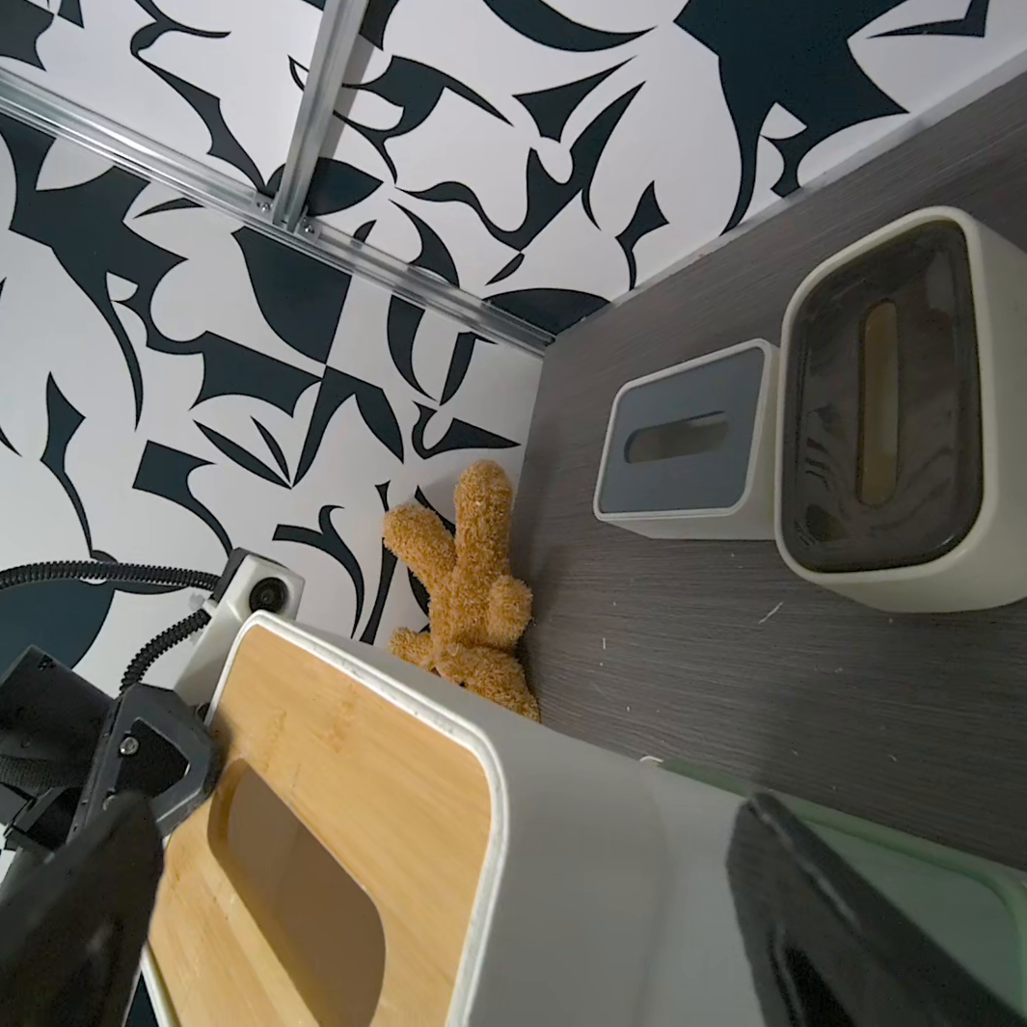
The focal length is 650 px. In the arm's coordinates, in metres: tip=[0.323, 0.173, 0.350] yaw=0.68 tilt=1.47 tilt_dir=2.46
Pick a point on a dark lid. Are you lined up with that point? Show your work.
Dark lid: at (882, 390)
Where the gripper would land if it went straight down: right of the picture
Offset right in the picture: about 0.013 m, ignoring height (the point only appears left of the landing spot because of the viewpoint)
Offset up in the picture: about 0.257 m
Picture right, in the arm's axes = (cos(yaw), sin(yaw)) = (cos(0.68), sin(0.68)) = (0.778, 0.629)
Picture up, in the arm's axes = (-sin(yaw), cos(yaw)) = (-0.629, 0.778)
Move = offset right * picture right + offset up * picture up = 0.013 * (0.778, 0.629) + 0.257 * (-0.629, 0.778) = (-0.152, 0.208) m
Target = tip + move = (0.323, 0.173) + (-0.152, 0.208) = (0.171, 0.381) m
Length of the move = sqrt((-0.152)^2 + 0.208^2) = 0.258 m
Lined up (within 0.02 m)? 0.258 >= 0.02, so no
